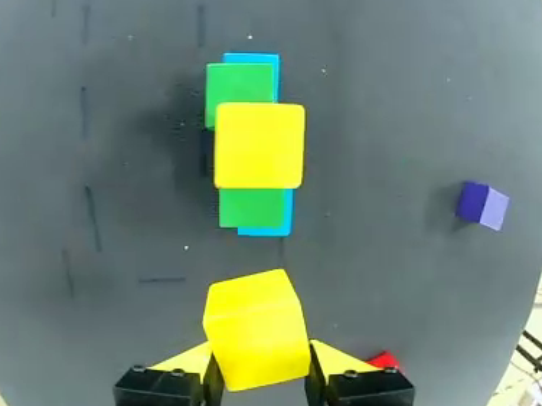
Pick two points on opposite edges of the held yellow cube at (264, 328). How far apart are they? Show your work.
Physical size ≈ 3.1 cm
Endpoints: (207, 343), (304, 319)
Size in the image = √((304 − 207)² + (343 − 319)²) = 100 px
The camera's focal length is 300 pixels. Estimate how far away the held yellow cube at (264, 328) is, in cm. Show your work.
Depth = focal length × physical size ÷ size in the image = 300 × 3.1 ÷ 100 = 9.3 cm
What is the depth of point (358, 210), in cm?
20.6
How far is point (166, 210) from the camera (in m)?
0.194
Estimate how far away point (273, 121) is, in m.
0.101
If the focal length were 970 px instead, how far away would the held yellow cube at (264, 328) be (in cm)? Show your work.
Depth = focal length × physical size ÷ size in the image = 970 × 3.1 ÷ 100 = 30.1 cm
